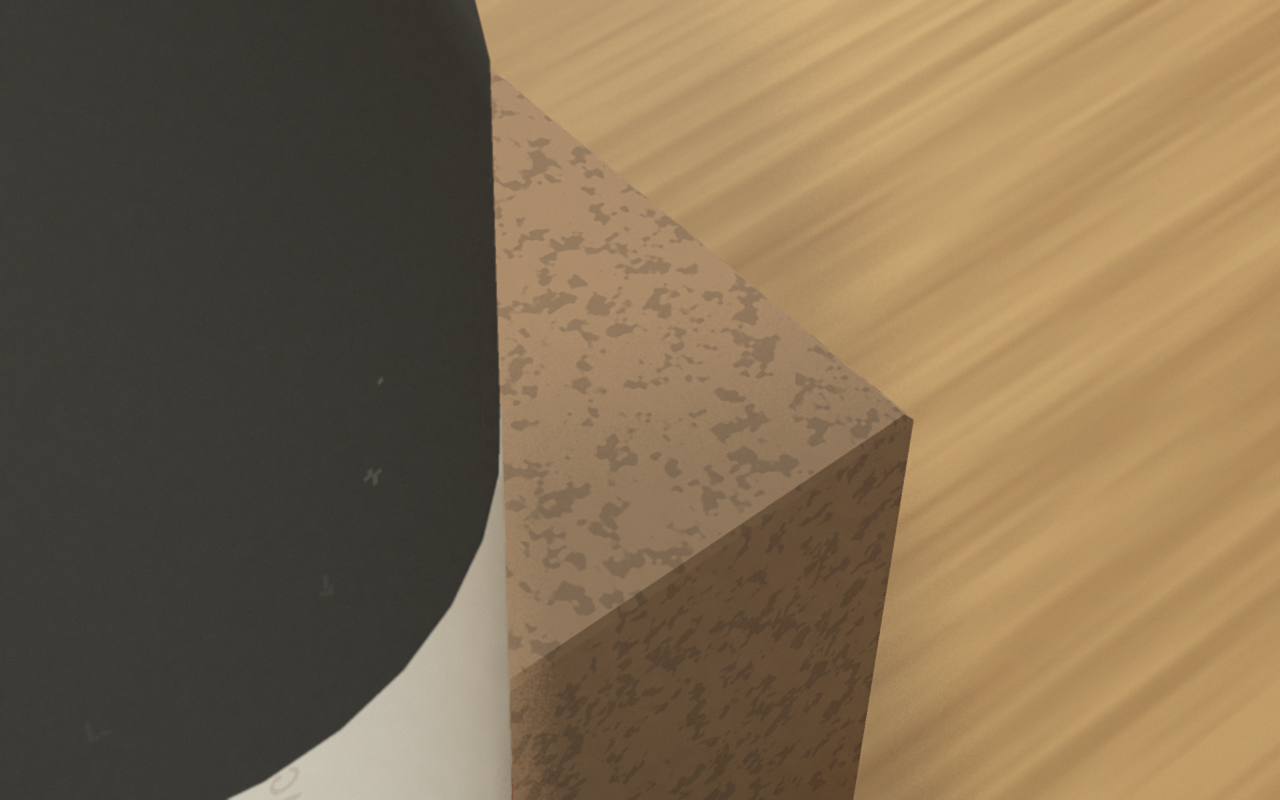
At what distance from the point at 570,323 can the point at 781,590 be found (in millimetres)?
39

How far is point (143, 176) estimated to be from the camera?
0.462ft

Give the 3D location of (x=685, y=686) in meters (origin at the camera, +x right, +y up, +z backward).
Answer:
(0.005, -0.033, -0.287)

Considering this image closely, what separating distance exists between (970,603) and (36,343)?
25.0cm

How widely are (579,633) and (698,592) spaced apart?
17 millimetres

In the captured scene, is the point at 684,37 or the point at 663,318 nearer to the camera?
the point at 663,318

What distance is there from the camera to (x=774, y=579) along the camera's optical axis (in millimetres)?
286

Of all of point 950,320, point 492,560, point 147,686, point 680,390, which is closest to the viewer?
point 147,686

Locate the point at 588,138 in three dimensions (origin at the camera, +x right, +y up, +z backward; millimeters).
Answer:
(-9, 46, -439)

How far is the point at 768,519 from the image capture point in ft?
0.90

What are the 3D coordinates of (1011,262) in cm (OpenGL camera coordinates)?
(6.2, 2.3, -42.2)

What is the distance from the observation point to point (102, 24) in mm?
137

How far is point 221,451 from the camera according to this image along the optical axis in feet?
0.49

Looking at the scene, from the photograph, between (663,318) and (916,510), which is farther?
(916,510)

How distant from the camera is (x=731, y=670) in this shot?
293mm

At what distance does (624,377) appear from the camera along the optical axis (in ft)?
0.94

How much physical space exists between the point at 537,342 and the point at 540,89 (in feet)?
0.54

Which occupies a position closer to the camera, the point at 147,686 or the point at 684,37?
the point at 147,686

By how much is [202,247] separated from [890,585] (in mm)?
243

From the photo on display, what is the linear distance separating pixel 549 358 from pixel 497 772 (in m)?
0.08

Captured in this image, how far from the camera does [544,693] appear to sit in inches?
10.42

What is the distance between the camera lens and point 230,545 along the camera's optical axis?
15.6 centimetres

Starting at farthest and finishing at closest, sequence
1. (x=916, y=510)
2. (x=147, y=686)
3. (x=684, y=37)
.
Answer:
(x=684, y=37) > (x=916, y=510) > (x=147, y=686)
